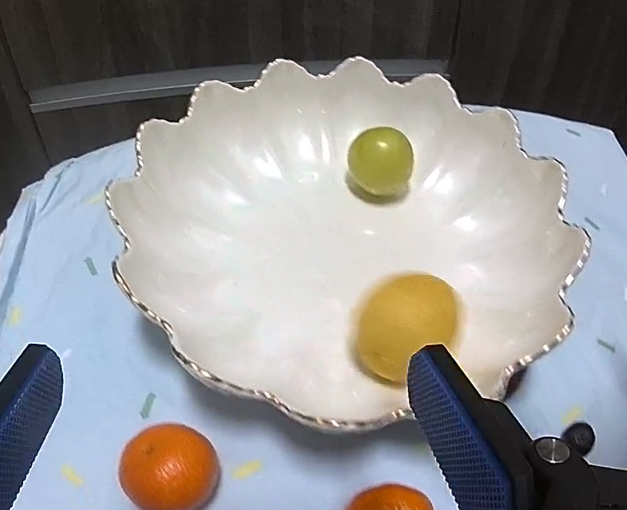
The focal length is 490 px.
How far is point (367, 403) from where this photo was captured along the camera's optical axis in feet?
0.807

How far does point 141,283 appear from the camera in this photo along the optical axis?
0.239m

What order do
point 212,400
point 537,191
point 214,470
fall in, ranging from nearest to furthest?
point 214,470 → point 212,400 → point 537,191

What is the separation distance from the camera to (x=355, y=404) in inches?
9.67

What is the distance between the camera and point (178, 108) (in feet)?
1.998

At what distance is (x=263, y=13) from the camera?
0.539 meters

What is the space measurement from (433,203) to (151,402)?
238 millimetres

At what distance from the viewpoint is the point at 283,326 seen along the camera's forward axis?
11.29 inches

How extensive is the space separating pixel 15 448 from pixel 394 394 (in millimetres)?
203

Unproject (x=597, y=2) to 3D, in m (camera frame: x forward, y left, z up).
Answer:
(0.561, -0.433, 0.348)

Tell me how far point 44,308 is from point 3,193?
53.1 centimetres

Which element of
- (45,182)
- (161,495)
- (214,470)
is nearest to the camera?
(161,495)

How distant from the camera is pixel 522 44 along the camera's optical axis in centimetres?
61.1

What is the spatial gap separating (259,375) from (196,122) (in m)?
0.183

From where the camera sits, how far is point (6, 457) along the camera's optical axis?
72 mm

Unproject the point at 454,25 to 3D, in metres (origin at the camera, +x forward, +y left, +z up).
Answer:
(0.583, -0.196, 0.295)

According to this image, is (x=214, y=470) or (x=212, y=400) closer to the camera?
(x=214, y=470)

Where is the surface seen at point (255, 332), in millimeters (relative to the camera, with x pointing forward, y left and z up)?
(281, 33, -45)

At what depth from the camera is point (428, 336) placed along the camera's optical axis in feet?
0.769

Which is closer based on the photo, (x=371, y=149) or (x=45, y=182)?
(x=371, y=149)

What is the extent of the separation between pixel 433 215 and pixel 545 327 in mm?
138

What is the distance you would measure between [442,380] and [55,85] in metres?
0.635
